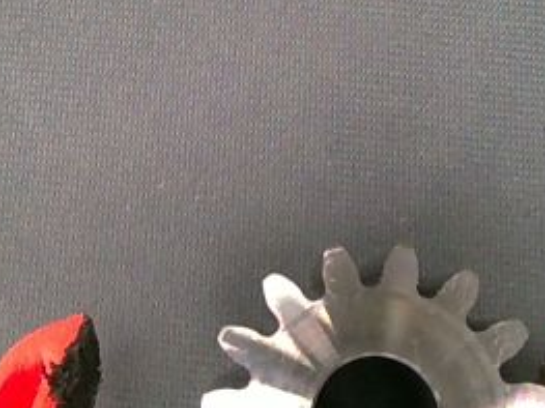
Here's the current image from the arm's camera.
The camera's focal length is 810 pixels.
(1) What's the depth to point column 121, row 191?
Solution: roughly 5 inches
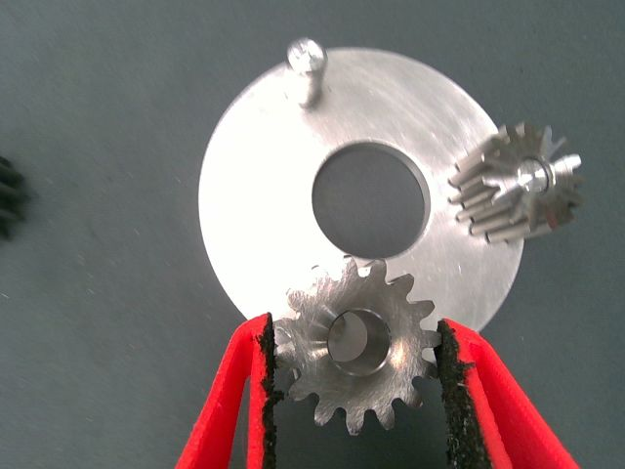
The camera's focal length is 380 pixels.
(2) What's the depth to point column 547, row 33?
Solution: roughly 7 inches
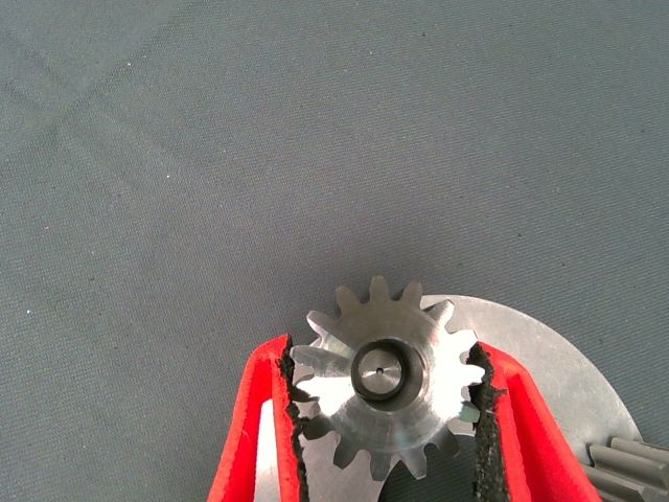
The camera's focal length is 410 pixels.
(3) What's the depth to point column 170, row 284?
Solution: roughly 5 inches
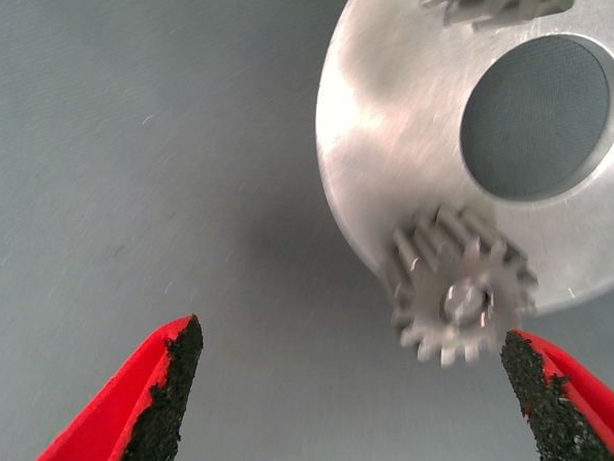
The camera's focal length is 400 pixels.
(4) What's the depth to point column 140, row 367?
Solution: roughly 3 inches
